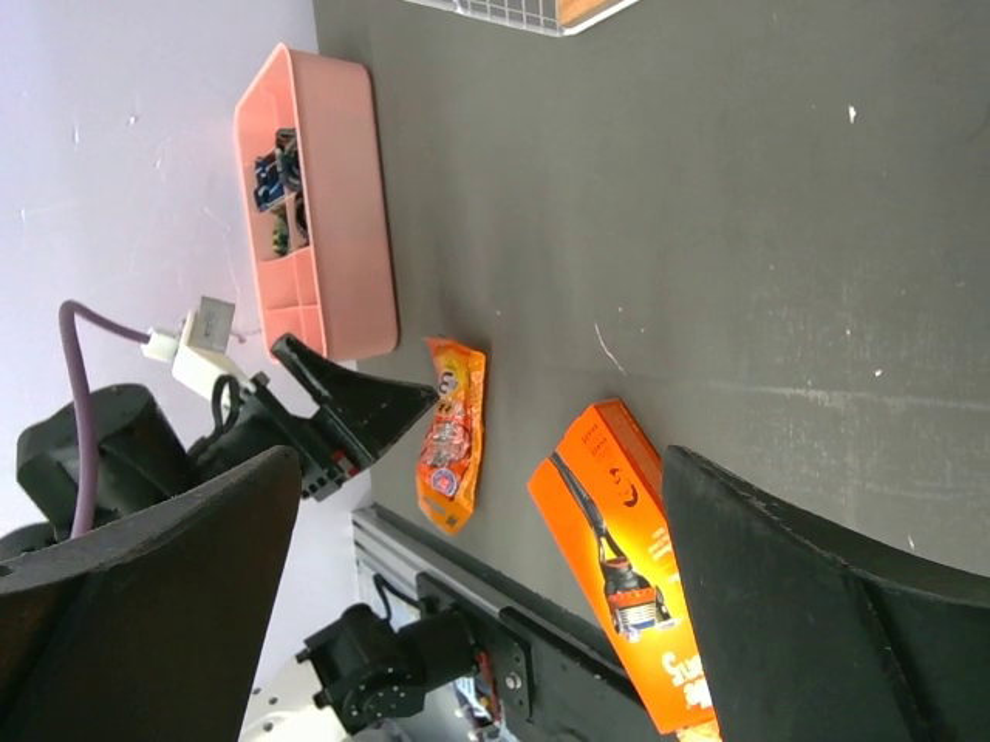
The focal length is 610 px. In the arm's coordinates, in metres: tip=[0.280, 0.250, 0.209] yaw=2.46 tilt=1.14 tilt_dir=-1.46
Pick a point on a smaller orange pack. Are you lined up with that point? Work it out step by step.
Smaller orange pack: pixel (449, 464)
Going straight down, the gripper lands at: (867, 381)
Gap right in the picture ≈ -0.322 m
Gap up in the picture ≈ -0.125 m
Picture right, in the arm's axes = (cos(yaw), sin(yaw)) = (cos(2.46), sin(2.46)) = (-0.777, 0.630)
Picture up, in the arm's axes = (-sin(yaw), cos(yaw)) = (-0.630, -0.777)
Move = gap right * picture right + gap up * picture up = -0.322 * (-0.777, 0.630) + (-0.125) * (-0.630, -0.777) = (0.329, -0.106) m
New position = tip + move = (0.280, 0.250) + (0.329, -0.106) = (0.609, 0.144) m
Length of the move = sqrt(0.329^2 + (-0.106)^2) = 0.346 m
Lined up (within 0.02 m)? 0.346 >= 0.02, so no
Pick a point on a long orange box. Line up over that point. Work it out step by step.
Long orange box: pixel (596, 490)
Going straight down, the gripper lands at: (867, 381)
Gap right in the picture ≈ -0.141 m
Gap up in the picture ≈ -0.090 m
Picture right, in the arm's axes = (cos(yaw), sin(yaw)) = (cos(2.46), sin(2.46)) = (-0.777, 0.630)
Picture up, in the arm's axes = (-sin(yaw), cos(yaw)) = (-0.630, -0.777)
Move = gap right * picture right + gap up * picture up = -0.141 * (-0.777, 0.630) + (-0.090) * (-0.630, -0.777) = (0.166, -0.019) m
New position = tip + move = (0.280, 0.250) + (0.166, -0.019) = (0.446, 0.231) m
Length of the move = sqrt(0.166^2 + (-0.019)^2) = 0.167 m
Lined up before moving (within 0.02 m)? 0.167 >= 0.02, so no
